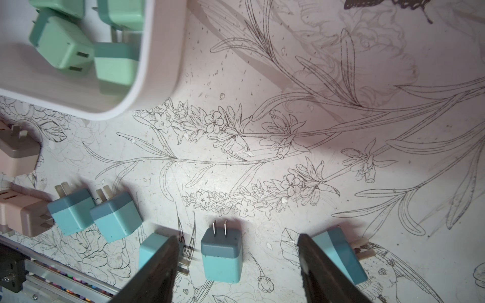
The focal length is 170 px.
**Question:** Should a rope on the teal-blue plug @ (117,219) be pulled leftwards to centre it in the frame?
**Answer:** no

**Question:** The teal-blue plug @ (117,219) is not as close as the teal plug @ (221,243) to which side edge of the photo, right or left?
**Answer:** right

